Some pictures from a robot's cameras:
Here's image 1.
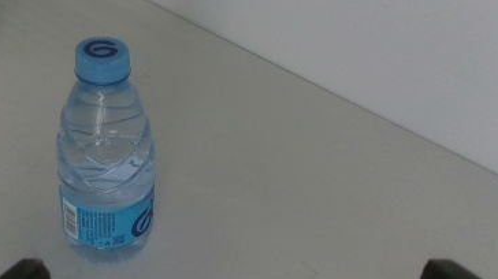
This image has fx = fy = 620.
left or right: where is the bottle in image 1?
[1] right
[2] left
2
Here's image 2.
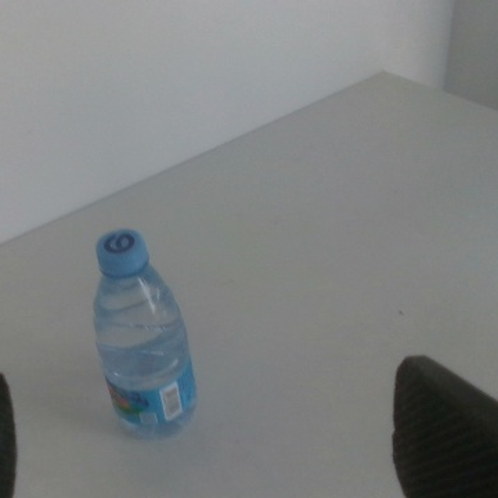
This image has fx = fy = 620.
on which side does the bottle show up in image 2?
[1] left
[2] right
1
